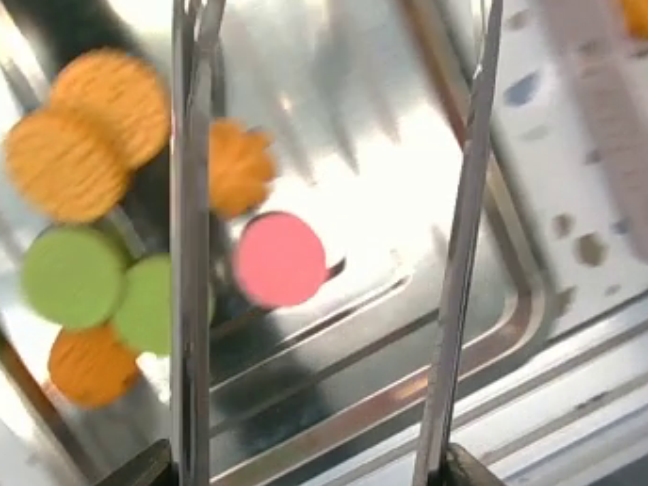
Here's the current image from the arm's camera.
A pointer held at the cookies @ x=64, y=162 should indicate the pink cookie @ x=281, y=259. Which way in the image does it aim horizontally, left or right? right
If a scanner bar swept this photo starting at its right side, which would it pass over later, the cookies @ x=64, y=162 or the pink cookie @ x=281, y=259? the cookies
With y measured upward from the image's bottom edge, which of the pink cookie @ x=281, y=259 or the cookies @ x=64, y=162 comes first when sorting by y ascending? the pink cookie
